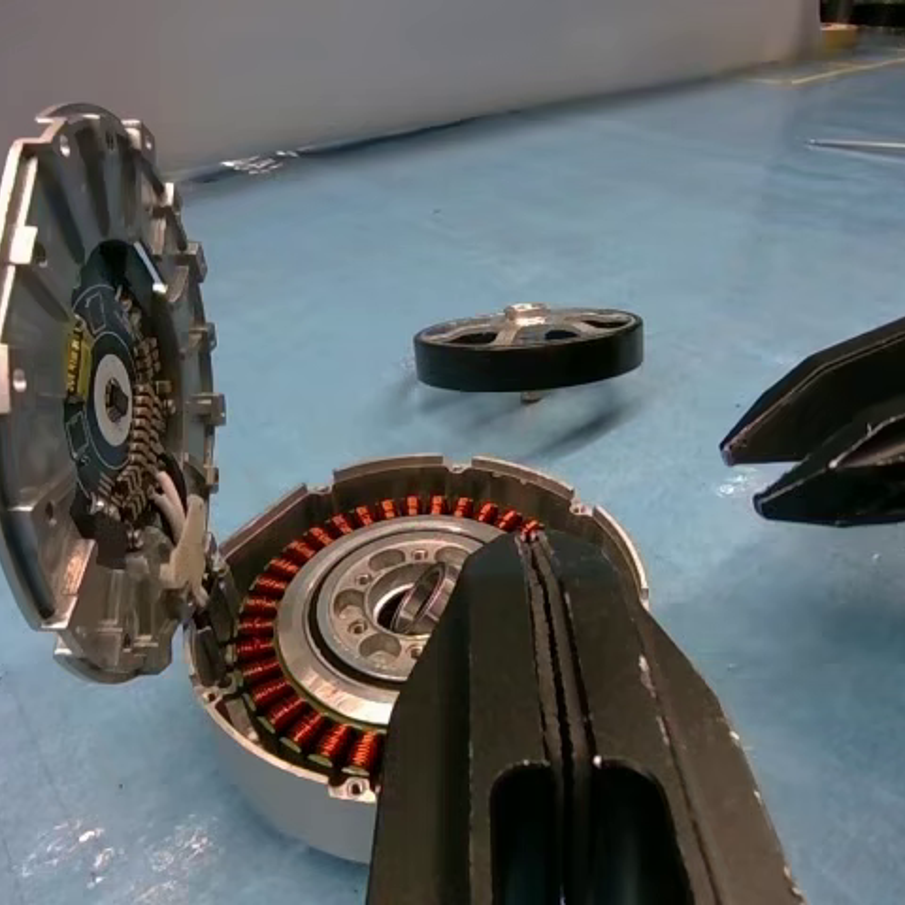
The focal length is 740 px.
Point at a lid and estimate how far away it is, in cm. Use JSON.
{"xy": [97, 476], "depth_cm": 11.8}
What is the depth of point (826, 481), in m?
0.15
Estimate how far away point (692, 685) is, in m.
0.07
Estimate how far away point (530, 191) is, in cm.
54.4
